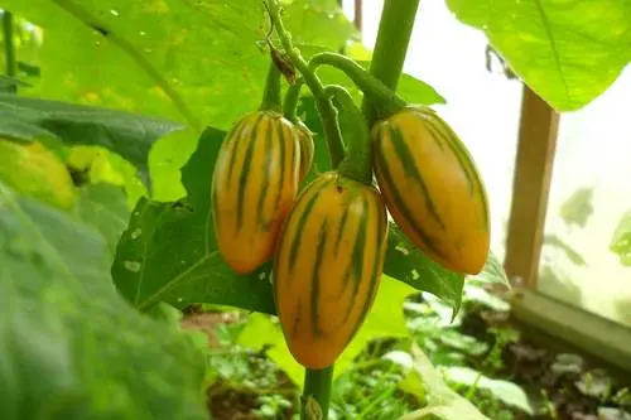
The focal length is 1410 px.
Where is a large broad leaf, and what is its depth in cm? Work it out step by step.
Location: (198, 265)
Edge pixels: (120, 242), (463, 278)
Apparent size = √((463 − 120)² + (278 − 242)²) = 345 px
Physical size ≈ 15.6 cm
Depth = focal length × physical size / apparent size = 1410 × 15.6 / 345 = 63.8 cm
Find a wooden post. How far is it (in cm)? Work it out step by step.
Location: (530, 188)
Edge pixels: (520, 284), (538, 97)
Apparent size = √((538 − 520)² + (284 − 97)²) = 188 px
Physical size ≈ 24.7 cm
Depth = focal length × physical size / apparent size = 1410 × 24.7 / 188 = 185.2 cm
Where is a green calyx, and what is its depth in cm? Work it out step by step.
Location: (352, 136)
Edge pixels: (340, 86), (366, 184)
Apparent size = √((366 − 340)² + (184 − 86)²) = 101 px
Physical size ≈ 4.0 cm
Depth = focal length × physical size / apparent size = 1410 × 4.0 / 101 = 55.8 cm
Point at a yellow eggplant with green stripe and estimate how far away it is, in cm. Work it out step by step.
Location: (328, 265)
Edge pixels: (308, 366), (346, 179)
Apparent size = √((346 − 308)² + (366 − 179)²) = 191 px
Physical size ≈ 7.2 cm
Depth = focal length × physical size / apparent size = 1410 × 7.2 / 191 = 53.2 cm
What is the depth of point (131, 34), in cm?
79.2
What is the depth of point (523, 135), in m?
1.833
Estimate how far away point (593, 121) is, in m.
1.743
